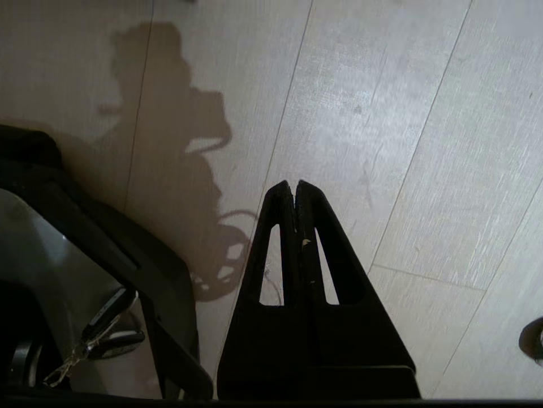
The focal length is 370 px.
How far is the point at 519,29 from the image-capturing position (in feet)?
1.707

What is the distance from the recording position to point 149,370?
1.355 feet

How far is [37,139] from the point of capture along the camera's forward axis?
1.627 ft

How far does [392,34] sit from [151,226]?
47.2cm

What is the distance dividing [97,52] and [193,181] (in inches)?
9.06

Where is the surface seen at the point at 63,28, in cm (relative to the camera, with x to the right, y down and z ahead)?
(-29.6, -25.0, 50.5)

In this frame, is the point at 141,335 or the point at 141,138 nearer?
the point at 141,335

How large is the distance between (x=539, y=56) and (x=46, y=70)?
72.1cm

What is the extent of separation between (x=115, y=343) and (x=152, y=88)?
0.354 metres

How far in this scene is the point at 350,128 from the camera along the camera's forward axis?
1.834 feet

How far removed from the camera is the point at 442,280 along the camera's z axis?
645 millimetres

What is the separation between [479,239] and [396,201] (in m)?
0.165

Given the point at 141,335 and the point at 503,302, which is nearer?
the point at 141,335

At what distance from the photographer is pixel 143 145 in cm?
55.8

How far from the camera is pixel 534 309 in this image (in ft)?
2.195

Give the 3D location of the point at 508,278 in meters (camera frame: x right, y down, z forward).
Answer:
(0.420, 0.132, 0.648)

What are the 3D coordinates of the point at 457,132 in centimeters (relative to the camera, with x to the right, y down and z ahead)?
(28.8, -11.1, 56.6)

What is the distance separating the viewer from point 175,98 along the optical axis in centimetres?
53.9

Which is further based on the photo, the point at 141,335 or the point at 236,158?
the point at 236,158

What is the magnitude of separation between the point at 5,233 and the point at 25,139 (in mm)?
213

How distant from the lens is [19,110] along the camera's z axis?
1.767 ft
